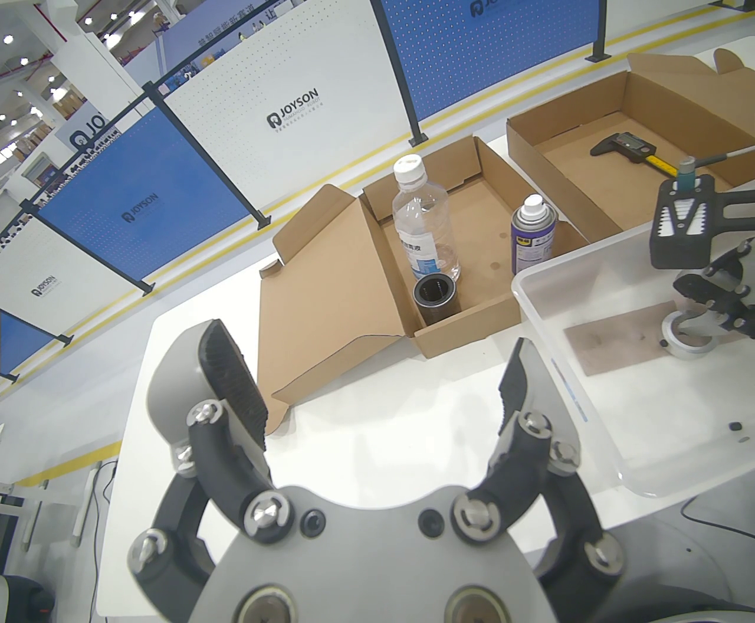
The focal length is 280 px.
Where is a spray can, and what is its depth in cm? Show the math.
Pixel: (534, 233)
Edge pixels: (511, 234), (554, 234)
Size in pixels = 554 - 511 = 43 px
Physical size ≈ 4.3 cm
Depth = focal length * physical size / size in pixels = 280 * 4.3 / 43 = 28.0 cm
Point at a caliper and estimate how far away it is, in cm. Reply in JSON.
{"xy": [629, 146], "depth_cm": 38.5}
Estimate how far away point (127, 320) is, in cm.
280.8
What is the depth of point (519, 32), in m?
1.755
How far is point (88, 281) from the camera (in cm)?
282.6
